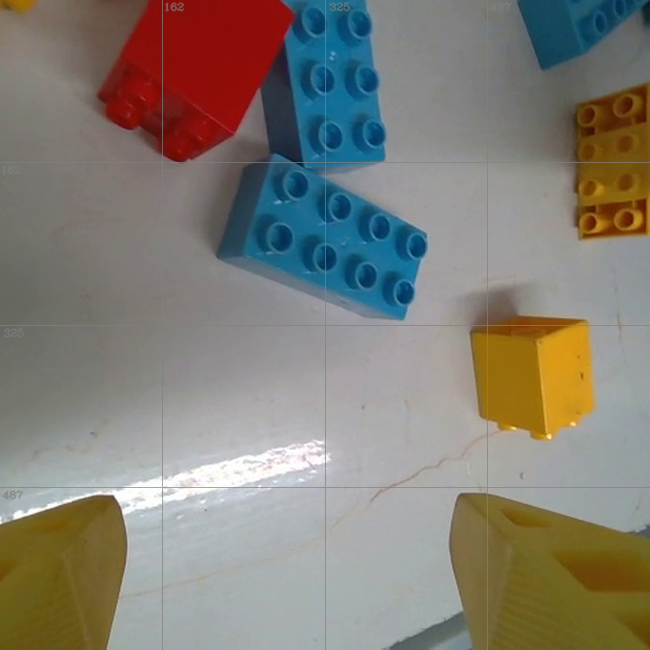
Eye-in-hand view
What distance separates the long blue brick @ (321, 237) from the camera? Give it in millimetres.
161 mm
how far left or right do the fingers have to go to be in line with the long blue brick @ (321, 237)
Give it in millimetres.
11 mm to the right
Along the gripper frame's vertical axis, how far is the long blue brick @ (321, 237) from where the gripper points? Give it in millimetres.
26 mm up
